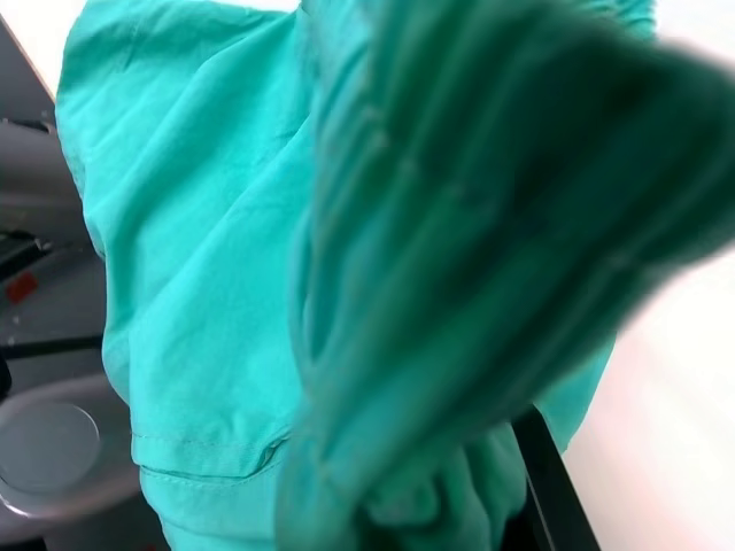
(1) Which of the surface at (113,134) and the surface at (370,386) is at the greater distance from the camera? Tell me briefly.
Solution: The surface at (113,134), it's more distant.
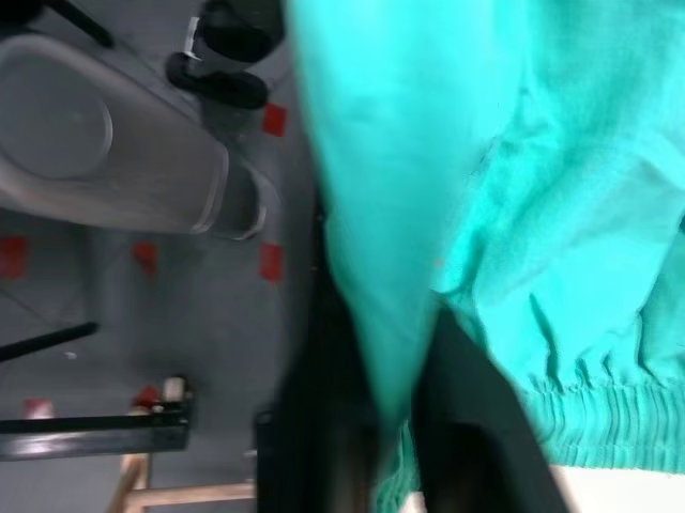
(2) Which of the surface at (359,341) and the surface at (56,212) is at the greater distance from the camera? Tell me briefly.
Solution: The surface at (56,212), it's more distant.
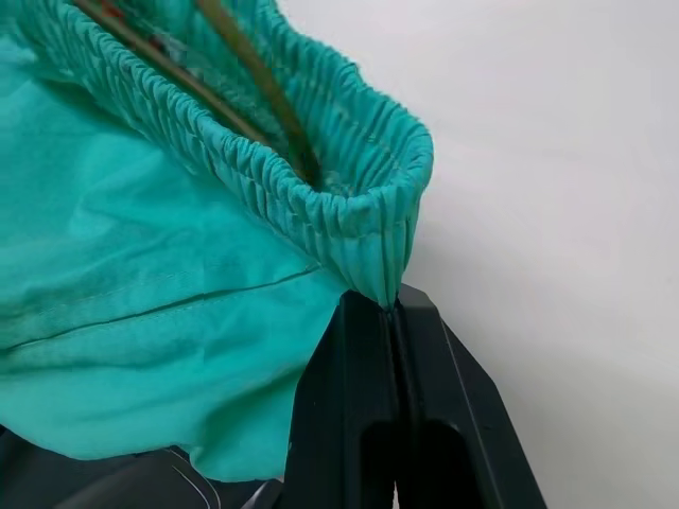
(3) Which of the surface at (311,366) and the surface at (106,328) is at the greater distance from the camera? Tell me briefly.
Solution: The surface at (106,328), it's more distant.
